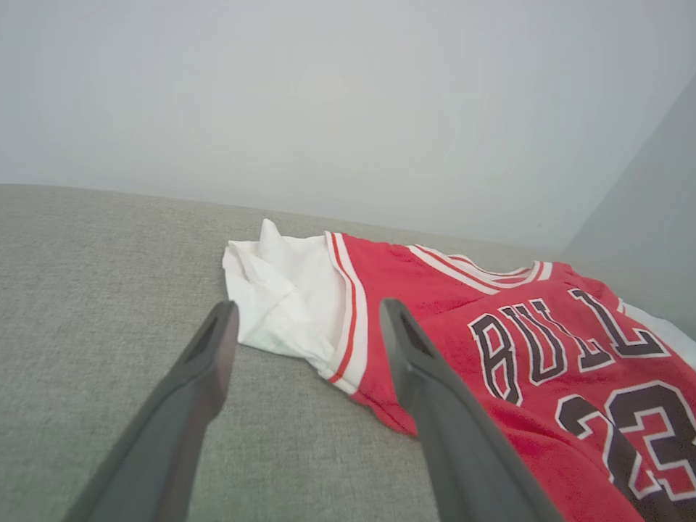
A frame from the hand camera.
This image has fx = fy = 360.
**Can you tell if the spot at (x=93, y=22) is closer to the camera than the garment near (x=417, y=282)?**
No.

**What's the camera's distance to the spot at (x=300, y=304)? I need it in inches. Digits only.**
9.1

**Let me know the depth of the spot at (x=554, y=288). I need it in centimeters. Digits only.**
29.0

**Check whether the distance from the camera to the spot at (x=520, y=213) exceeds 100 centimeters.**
No.

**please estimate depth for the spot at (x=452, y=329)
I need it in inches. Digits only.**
9.2

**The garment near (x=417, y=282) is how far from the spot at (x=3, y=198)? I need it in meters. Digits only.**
0.358

